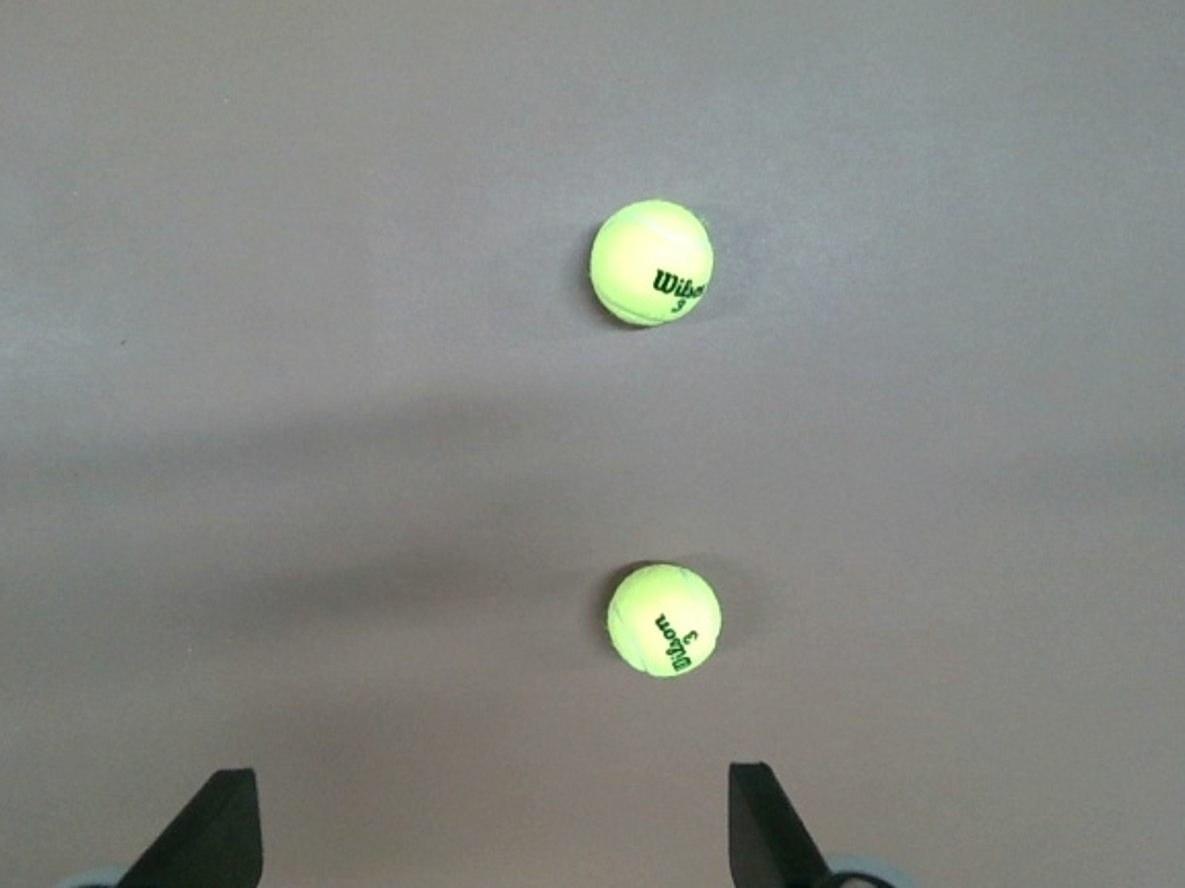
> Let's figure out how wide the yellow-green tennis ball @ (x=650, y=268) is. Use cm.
6.5cm
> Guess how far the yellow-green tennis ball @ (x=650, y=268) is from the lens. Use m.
0.418m
